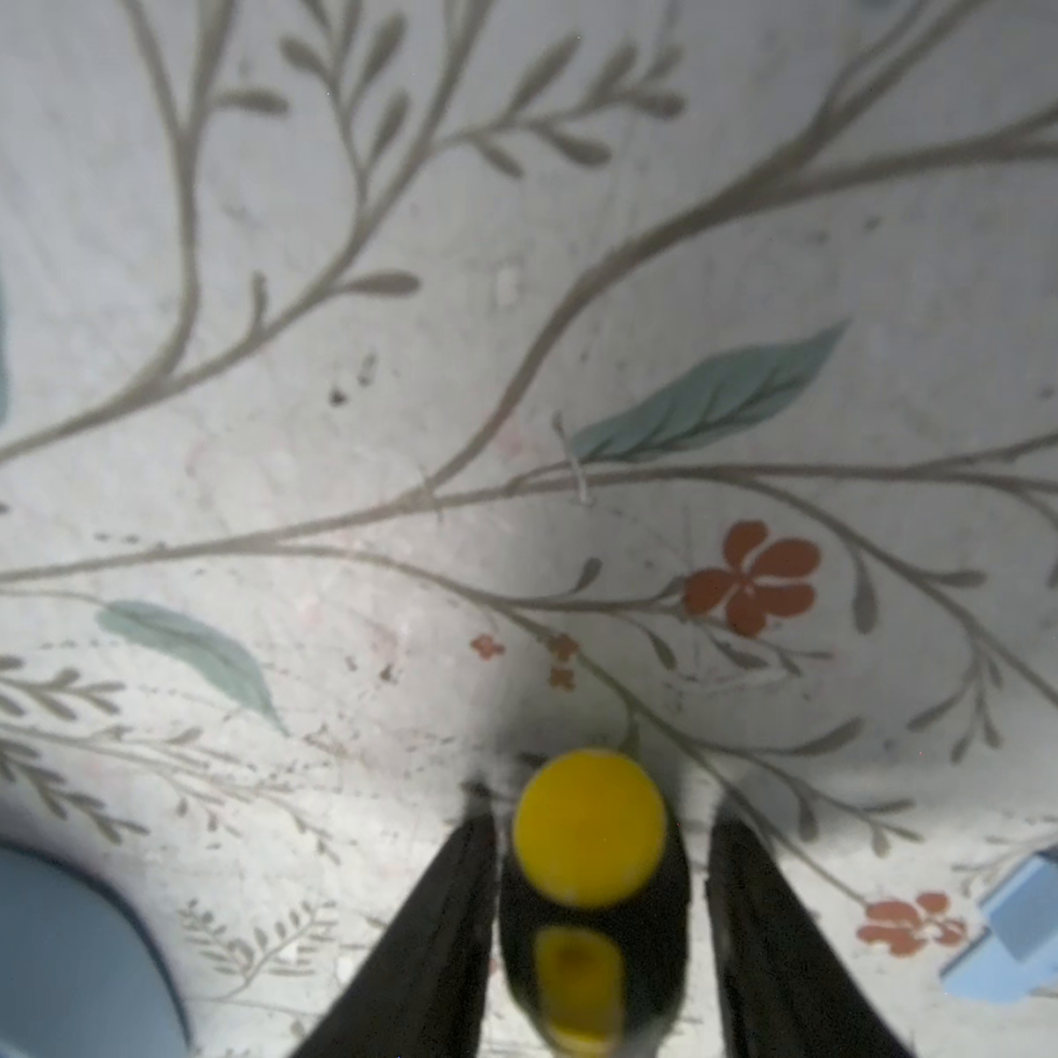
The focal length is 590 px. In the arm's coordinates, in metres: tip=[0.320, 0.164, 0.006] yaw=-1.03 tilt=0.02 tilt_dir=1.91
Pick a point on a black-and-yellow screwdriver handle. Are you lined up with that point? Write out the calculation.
Black-and-yellow screwdriver handle: at (589, 825)
Where the gripper would land: (613, 856)
Error right in the picture ≈ -0.004 m
Error up in the picture ≈ 0.021 m
Picture right, in the arm's axes = (cos(yaw), sin(yaw)) = (cos(-1.03), sin(-1.03)) = (0.515, -0.857)
Picture up, in the arm's axes = (-sin(yaw), cos(yaw)) = (0.857, 0.515)
Move = error right × picture right + error up × picture up = -0.004 × (0.515, -0.857) + 0.021 × (0.857, 0.515) = (0.016, 0.014) m
New position = tip + move = (0.320, 0.164) + (0.016, 0.014) = (0.336, 0.178) m
Distance to move = √(0.016² + 0.014²) = 0.021 m
Lined up (within 0.02 m)? 0.021 ≥ 0.02, so no
